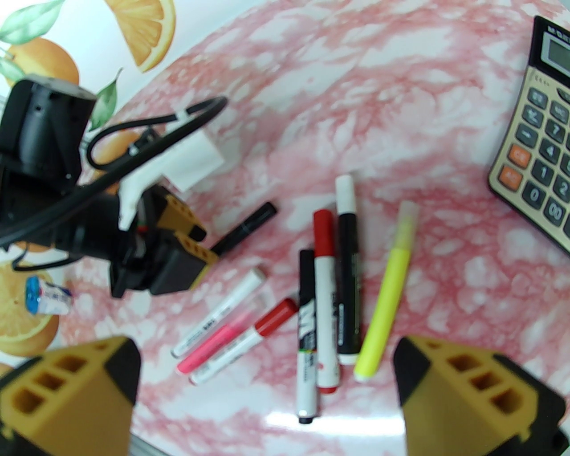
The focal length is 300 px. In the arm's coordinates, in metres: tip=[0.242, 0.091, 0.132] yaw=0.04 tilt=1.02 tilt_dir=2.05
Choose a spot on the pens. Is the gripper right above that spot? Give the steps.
Pens: at (325, 284)
Spot straight below the gripper: (371, 342)
Gap right in the picture ≈ -0.032 m
Gap up in the picture ≈ 0.045 m
Picture right, in the arm's axes = (cos(yaw), sin(yaw)) = (cos(0.04), sin(0.04)) = (0.999, 0.040)
Picture up, in the arm's axes = (-sin(yaw), cos(yaw)) = (-0.040, 0.999)
Move = gap right × picture right + gap up × picture up = -0.032 × (0.999, 0.040) + 0.045 × (-0.040, 0.999) = (-0.034, 0.044) m
Goal = tip + move = (0.242, 0.091) + (-0.034, 0.044) = (0.208, 0.135) m
Distance to move = √((-0.034)² + 0.044²) = 0.056 m
Lined up (within 0.02 m)? 0.056 ≥ 0.02, so no
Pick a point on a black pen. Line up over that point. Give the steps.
Black pen: at (247, 225)
Spot straight below the gripper: (371, 342)
Gap right in the picture ≈ -0.106 m
Gap up in the picture ≈ 0.108 m
Picture right, in the arm's axes = (cos(yaw), sin(yaw)) = (cos(0.04), sin(0.04)) = (0.999, 0.040)
Picture up, in the arm's axes = (-sin(yaw), cos(yaw)) = (-0.040, 0.999)
Move = gap right × picture right + gap up × picture up = -0.106 × (0.999, 0.040) + 0.108 × (-0.040, 0.999) = (-0.110, 0.104) m
Goal = tip + move = (0.242, 0.091) + (-0.110, 0.104) = (0.132, 0.195) m
Distance to move = √((-0.110)² + 0.104²) = 0.151 m
Lined up before the move (within 0.02 m)? 0.151 ≥ 0.02, so no
